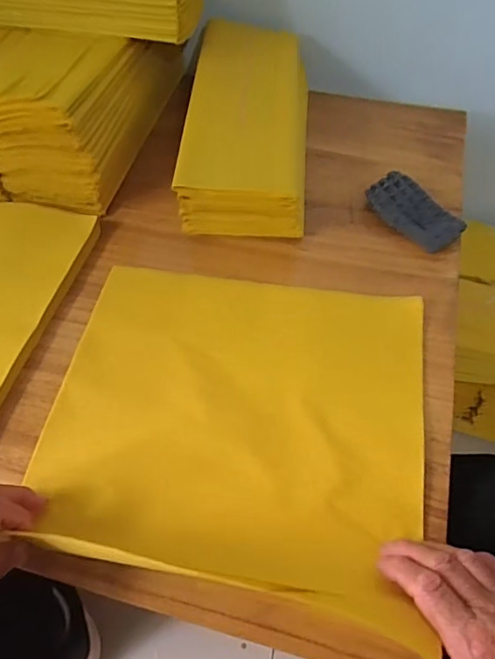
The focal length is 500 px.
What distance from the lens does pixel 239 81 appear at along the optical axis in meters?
0.584

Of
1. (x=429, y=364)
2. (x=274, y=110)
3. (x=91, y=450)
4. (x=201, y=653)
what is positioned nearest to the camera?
(x=91, y=450)

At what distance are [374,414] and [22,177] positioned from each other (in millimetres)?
459

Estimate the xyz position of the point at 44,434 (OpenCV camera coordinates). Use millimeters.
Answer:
(-173, 90, 426)

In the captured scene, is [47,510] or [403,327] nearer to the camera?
[47,510]

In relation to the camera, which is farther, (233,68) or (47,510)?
(233,68)

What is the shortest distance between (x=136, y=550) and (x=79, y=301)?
257 mm

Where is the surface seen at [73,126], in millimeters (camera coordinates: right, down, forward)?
(-170, -199, 489)

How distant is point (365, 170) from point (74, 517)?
498 mm

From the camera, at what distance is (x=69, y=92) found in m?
0.492

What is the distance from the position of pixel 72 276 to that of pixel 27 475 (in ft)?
0.688

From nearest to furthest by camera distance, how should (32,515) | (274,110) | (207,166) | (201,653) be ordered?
1. (32,515)
2. (207,166)
3. (274,110)
4. (201,653)

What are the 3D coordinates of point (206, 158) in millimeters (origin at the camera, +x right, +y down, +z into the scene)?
(-42, -176, 515)

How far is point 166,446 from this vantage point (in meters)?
0.424

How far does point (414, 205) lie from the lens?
1.781ft

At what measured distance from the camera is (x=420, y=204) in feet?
1.776

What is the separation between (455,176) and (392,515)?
41.1cm

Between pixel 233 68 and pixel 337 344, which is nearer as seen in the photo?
pixel 337 344

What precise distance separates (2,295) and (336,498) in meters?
0.374

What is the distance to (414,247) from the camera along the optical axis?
0.536 metres

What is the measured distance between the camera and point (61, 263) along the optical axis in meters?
0.528

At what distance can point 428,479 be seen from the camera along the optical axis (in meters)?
0.400

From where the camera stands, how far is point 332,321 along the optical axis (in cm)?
46.9
